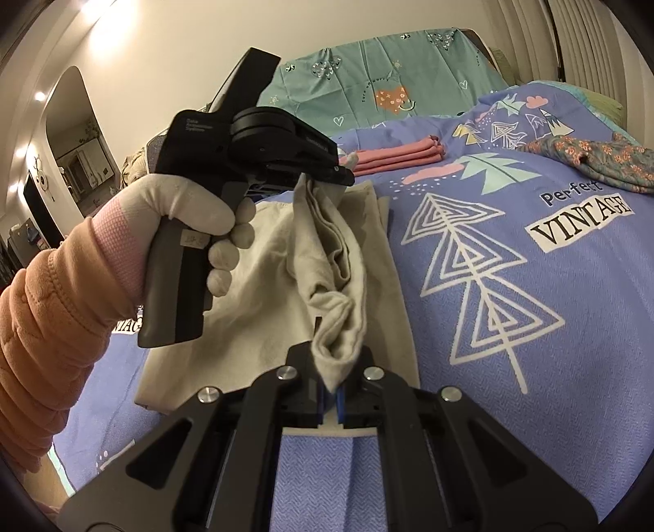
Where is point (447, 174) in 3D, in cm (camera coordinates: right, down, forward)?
(15.5, -11.1, 28.6)

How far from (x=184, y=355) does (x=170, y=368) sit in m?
0.019

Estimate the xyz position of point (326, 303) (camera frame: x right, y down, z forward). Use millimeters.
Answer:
(-1, 20, 112)

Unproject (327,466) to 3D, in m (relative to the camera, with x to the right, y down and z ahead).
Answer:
(-0.001, 0.113, 0.102)

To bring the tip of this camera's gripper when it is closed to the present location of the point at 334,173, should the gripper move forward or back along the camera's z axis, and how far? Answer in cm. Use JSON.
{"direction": "forward", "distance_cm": 2.6}

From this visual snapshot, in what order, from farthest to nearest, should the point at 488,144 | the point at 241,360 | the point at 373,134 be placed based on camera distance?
the point at 373,134, the point at 488,144, the point at 241,360

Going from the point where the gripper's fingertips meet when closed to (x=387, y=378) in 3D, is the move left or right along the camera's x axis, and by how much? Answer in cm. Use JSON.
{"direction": "right", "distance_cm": 1.9}

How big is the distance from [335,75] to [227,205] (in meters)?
1.122

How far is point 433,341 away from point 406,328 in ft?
0.067

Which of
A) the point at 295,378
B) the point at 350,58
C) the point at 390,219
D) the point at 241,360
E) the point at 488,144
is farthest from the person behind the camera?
the point at 350,58

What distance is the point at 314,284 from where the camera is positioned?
117mm

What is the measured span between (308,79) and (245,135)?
1.129m

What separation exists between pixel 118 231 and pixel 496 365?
205 millimetres

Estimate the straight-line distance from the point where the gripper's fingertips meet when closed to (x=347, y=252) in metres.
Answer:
0.041

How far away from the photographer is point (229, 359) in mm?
160

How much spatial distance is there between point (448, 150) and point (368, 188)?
0.392m

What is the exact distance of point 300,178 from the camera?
14.3 cm

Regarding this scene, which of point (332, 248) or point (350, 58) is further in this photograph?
point (350, 58)

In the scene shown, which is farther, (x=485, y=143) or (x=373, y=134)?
(x=373, y=134)

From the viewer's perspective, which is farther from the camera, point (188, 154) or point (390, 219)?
point (390, 219)

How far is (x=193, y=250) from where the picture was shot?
0.110m

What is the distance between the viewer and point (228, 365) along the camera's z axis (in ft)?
0.515

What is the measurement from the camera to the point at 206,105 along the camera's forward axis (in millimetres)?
1040

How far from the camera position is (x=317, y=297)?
114 mm

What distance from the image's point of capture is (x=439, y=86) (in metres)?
0.819

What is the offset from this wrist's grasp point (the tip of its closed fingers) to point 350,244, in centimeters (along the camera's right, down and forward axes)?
(1.1, -4.5, 0.7)

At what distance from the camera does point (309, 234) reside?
0.132 m
